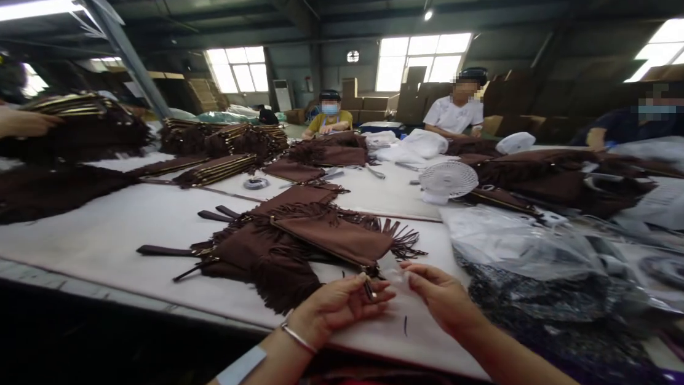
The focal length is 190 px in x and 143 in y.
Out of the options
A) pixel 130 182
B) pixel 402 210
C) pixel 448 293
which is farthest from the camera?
pixel 130 182

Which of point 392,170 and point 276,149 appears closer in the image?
point 392,170

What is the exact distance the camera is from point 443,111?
1509mm

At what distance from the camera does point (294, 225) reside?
49.2 cm

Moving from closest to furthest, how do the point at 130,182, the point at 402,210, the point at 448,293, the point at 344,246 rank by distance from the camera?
the point at 448,293 < the point at 344,246 < the point at 402,210 < the point at 130,182

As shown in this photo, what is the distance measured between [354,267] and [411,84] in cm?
714.0

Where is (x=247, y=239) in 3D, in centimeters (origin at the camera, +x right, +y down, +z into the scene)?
(-23.3, 15.4, 47.0)

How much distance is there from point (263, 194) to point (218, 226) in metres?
0.23

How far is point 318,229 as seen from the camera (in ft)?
1.60

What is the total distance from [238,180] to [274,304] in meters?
0.75

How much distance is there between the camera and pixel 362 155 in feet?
3.53

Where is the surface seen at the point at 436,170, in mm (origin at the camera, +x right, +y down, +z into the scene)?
(317, -97, 645)

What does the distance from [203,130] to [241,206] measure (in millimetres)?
1047

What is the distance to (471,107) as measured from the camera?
1489 millimetres

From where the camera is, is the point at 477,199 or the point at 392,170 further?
the point at 392,170

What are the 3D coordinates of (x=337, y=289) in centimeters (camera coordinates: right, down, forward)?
(-0.8, 21.8, 32.4)

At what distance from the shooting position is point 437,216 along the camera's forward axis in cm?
62.2

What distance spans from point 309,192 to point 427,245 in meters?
0.45

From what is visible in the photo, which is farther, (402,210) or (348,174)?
(348,174)

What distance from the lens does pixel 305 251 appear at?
1.449ft

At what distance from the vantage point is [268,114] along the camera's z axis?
6226mm

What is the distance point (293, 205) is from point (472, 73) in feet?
5.65

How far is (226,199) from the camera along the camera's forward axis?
72.9 cm
